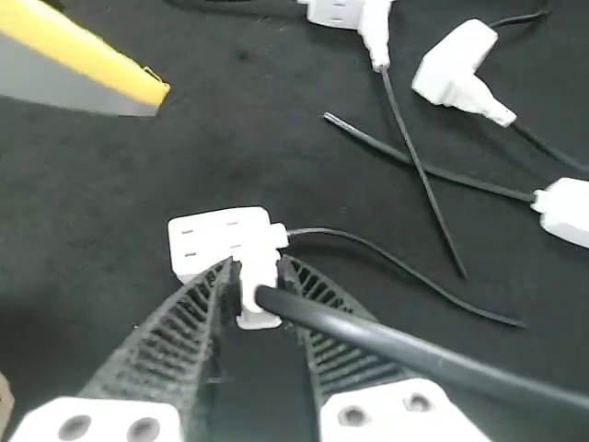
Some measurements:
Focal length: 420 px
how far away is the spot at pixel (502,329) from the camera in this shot 8.4 inches
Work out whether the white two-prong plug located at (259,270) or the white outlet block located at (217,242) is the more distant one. The white outlet block
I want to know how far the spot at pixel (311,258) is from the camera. 8.7 inches
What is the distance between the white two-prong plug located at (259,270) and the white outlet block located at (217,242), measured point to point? 2.2 inches
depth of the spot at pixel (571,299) 8.7 inches
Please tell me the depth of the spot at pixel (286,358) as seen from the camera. 8.0 inches
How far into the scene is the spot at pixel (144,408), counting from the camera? 2.9 inches
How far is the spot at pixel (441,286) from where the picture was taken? 8.7 inches
